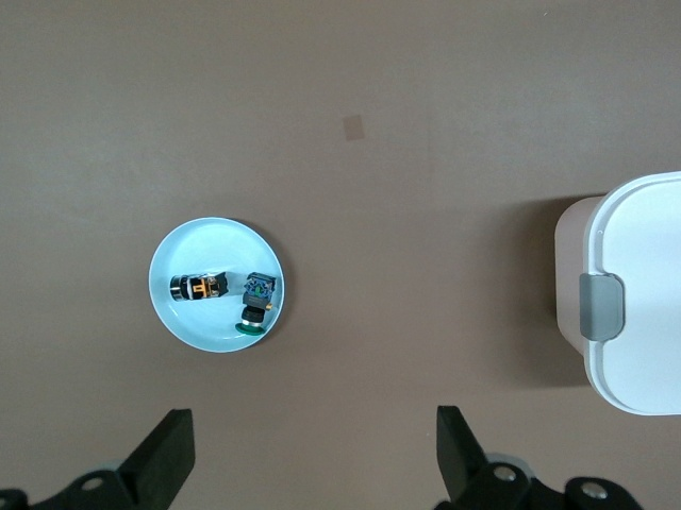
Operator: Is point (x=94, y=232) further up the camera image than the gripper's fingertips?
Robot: yep
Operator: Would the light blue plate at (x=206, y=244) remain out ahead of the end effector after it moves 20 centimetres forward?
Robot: yep
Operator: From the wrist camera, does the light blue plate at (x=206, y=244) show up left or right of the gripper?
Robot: left
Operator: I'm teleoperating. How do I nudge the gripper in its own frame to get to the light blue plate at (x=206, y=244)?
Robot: 17.6 centimetres to the left, 4.8 centimetres up, 39.9 centimetres forward
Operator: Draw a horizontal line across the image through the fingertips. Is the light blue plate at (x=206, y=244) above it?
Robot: yep
